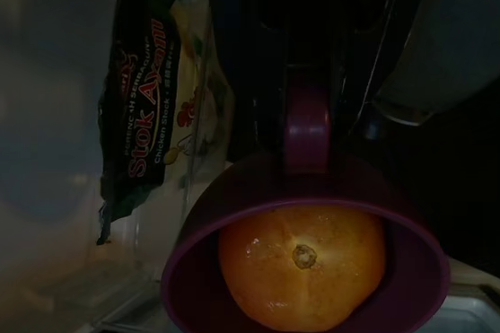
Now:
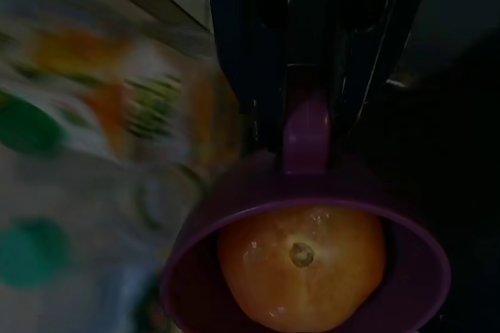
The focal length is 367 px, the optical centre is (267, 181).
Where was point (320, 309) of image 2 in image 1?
moved
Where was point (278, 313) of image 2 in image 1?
moved
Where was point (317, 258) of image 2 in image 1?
moved
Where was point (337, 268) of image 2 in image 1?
moved
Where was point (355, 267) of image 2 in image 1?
moved
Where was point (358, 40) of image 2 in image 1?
on the gripper
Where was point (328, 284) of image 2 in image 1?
moved
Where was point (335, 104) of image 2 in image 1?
on the gripper
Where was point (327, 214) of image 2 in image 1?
moved
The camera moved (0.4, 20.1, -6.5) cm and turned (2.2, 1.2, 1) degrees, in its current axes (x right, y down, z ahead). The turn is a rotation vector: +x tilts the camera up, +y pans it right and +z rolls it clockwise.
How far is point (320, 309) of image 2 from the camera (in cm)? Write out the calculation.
Same point in image 1: it moved, so can't triangulate
Depth by eye ≈ 12.2 cm
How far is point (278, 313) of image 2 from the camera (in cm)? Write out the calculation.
Same point in image 1: it moved, so can't triangulate
Depth by eye ≈ 12.3 cm
